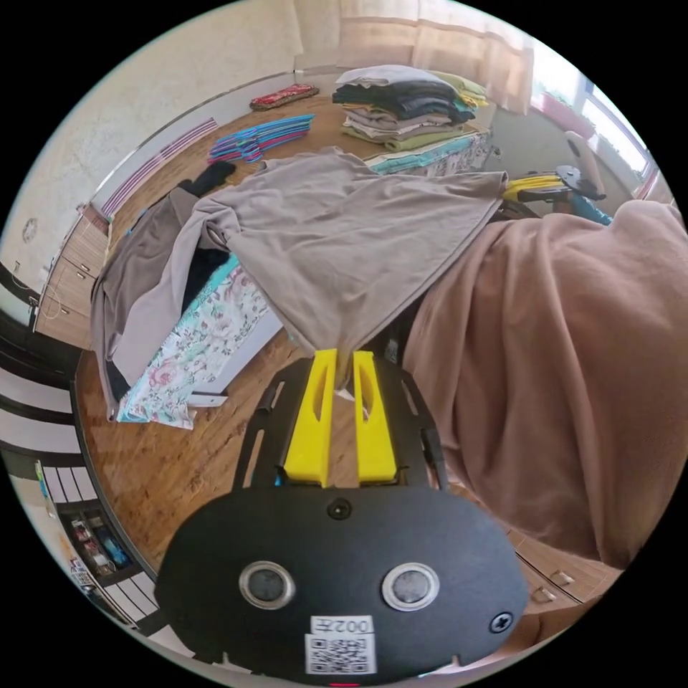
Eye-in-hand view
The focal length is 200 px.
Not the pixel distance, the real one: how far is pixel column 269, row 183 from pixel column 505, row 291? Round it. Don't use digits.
fifty-four centimetres
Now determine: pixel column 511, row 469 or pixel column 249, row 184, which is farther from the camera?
pixel column 249, row 184
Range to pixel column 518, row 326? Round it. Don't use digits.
twelve centimetres
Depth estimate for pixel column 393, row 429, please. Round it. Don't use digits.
seven centimetres
